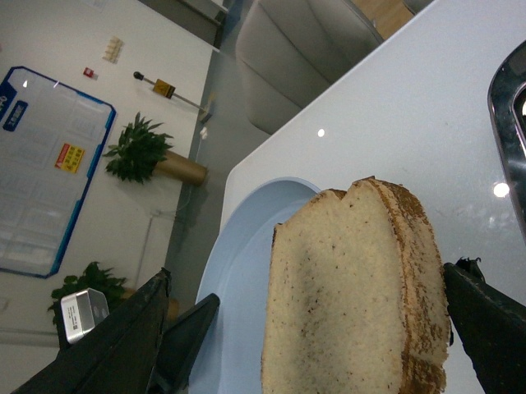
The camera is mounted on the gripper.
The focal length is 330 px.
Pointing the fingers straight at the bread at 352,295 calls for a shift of 2.2 cm to the right and 1.4 cm down.
